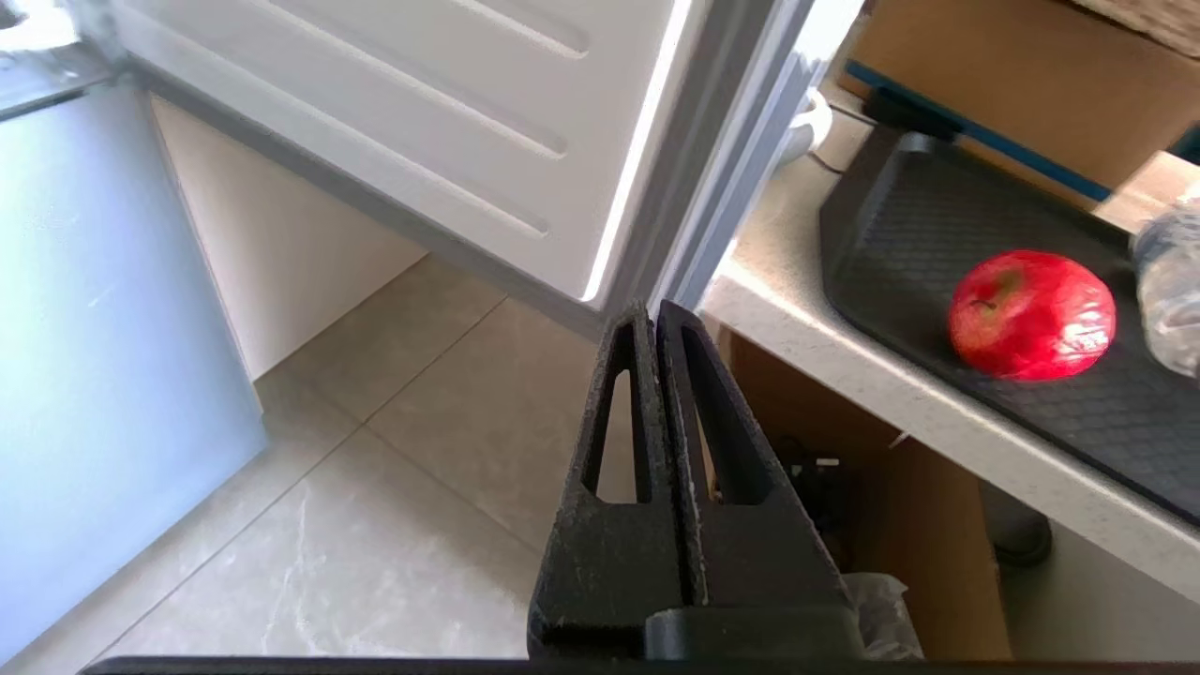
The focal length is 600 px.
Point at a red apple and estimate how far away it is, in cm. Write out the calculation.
Pixel: (1032, 313)
Opposite edges: (1032, 250), (1032, 381)
Size in the image = 381 - 250 = 131 px
Physical size: about 7.6 cm
Depth = focal length * physical size / size in the image = 600 * 7.6 / 131 = 34.8 cm
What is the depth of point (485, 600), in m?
1.014
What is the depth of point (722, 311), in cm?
39.0
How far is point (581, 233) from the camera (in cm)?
32.1
